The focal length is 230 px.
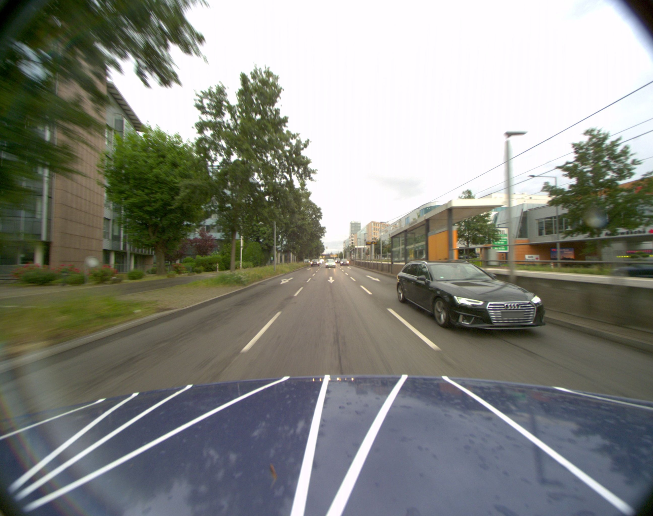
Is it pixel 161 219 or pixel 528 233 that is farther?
pixel 528 233

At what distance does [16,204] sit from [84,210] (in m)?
26.1

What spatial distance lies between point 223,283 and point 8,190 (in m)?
10.4

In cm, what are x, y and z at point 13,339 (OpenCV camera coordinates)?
(-569, 142, 415)

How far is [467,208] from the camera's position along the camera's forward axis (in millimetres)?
9838

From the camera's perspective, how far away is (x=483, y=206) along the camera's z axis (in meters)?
9.72

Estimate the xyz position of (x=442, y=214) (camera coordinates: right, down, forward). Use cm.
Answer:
(548, -218, 1095)

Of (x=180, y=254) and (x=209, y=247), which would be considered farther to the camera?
(x=209, y=247)

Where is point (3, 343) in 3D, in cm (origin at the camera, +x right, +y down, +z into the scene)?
(-562, 143, 397)

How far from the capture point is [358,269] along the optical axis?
103ft

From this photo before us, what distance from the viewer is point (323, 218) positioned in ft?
162

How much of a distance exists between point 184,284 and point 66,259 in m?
15.0

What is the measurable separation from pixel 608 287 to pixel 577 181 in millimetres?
25592

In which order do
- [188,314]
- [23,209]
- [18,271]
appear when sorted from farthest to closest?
[18,271]
[188,314]
[23,209]

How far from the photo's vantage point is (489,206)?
9721 mm

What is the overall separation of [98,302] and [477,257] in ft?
244

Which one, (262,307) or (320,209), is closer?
(262,307)

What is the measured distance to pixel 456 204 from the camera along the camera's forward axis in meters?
9.75

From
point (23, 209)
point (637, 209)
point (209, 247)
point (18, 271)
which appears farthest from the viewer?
point (209, 247)

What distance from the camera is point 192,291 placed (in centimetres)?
1150

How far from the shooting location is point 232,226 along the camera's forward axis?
574 inches

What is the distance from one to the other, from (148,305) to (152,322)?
250cm

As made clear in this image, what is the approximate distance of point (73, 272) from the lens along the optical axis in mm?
16861
